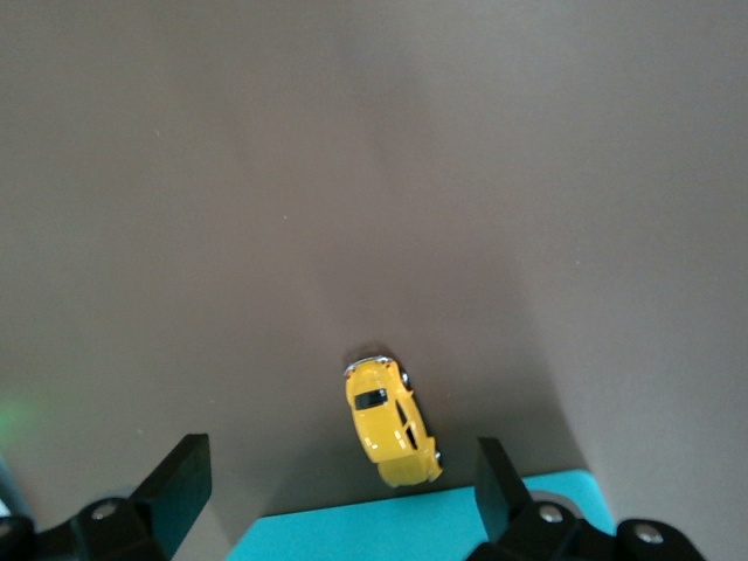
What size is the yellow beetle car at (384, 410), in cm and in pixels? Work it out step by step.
True size ≈ 10.5 cm
Edge pixels: (361, 358), (417, 484)
Size in the image = √((417 - 361)² + (484 - 358)²) = 138 px
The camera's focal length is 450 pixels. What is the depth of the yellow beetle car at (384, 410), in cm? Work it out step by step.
Distance = focal length × true size / size in the image = 450 × 10.5 / 138 = 34.2 cm
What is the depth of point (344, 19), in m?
0.285
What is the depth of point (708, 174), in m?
0.263
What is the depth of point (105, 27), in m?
0.323
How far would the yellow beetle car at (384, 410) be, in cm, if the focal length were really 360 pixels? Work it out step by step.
Distance = focal length × true size / size in the image = 360 × 10.5 / 138 = 27.4 cm
